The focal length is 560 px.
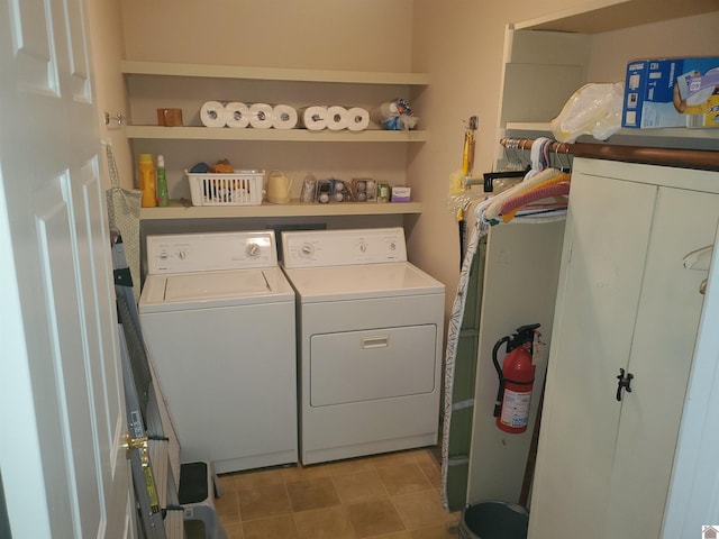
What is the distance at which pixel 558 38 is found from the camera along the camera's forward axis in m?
1.78

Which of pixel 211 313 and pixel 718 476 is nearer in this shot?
pixel 718 476

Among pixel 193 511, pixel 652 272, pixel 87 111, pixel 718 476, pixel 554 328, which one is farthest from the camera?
pixel 193 511

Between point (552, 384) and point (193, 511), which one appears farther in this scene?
point (193, 511)

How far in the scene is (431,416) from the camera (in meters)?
2.78

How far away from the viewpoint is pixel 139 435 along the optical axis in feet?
5.06

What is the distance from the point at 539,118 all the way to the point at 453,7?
107cm

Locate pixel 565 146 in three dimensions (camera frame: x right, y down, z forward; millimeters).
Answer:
(541, -323, 1477)

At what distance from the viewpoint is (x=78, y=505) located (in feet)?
2.32

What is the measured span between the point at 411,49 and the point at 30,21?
272 centimetres

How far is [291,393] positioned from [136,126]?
1.44 meters

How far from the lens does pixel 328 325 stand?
250 cm

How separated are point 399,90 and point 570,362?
2.13 metres

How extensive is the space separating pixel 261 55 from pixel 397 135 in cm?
82

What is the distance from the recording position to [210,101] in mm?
2756

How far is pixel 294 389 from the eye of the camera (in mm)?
2580

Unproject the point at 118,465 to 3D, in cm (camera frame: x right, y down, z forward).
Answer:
(-46, 37, 107)

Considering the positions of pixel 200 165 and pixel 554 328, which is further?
pixel 200 165

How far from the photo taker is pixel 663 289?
45.9 inches

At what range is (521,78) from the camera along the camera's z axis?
1.77 metres

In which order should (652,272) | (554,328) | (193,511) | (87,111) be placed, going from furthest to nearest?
(193,511), (554,328), (652,272), (87,111)

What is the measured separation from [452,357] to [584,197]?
2.78 feet

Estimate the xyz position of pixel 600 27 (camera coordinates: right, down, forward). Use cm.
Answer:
(72, -73, 169)
